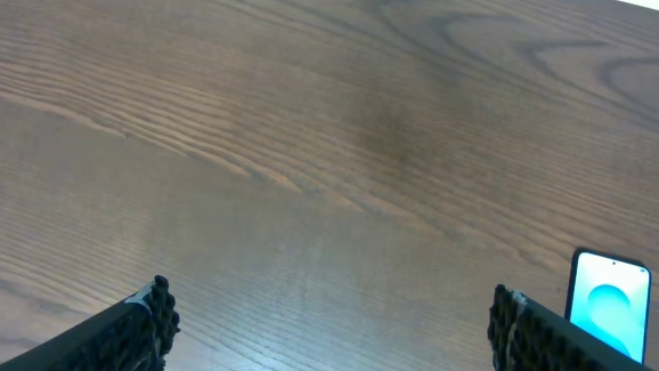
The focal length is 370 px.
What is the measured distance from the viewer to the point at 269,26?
0.46 meters

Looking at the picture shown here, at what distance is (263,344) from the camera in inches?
14.89

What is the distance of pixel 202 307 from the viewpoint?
387 millimetres

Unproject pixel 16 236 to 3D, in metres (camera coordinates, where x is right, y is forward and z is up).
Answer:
(-0.345, 0.409, -0.056)

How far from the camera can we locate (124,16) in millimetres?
467

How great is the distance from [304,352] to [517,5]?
0.48 metres

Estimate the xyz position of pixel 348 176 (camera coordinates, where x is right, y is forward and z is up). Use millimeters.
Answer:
(21, 413, 10)

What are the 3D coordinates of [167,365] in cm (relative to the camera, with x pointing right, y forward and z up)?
(-16.4, 37.6, -18.2)

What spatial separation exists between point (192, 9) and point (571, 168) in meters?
0.49

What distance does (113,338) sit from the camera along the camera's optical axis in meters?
0.08

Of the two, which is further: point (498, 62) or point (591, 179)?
point (498, 62)

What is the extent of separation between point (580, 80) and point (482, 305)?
11.41 inches

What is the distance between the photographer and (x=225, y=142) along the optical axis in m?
0.43

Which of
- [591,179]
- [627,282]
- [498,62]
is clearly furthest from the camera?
[498,62]

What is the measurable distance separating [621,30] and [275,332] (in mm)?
540

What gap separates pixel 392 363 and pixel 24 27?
595 millimetres

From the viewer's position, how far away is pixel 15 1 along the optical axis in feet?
1.56

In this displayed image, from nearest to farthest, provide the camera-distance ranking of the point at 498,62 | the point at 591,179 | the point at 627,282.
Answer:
the point at 627,282
the point at 591,179
the point at 498,62

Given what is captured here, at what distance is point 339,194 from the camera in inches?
16.10

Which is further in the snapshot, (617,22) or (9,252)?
(617,22)

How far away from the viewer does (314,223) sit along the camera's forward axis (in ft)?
1.32

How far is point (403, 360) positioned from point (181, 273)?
24.5 cm

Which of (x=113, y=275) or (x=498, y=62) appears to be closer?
(x=113, y=275)
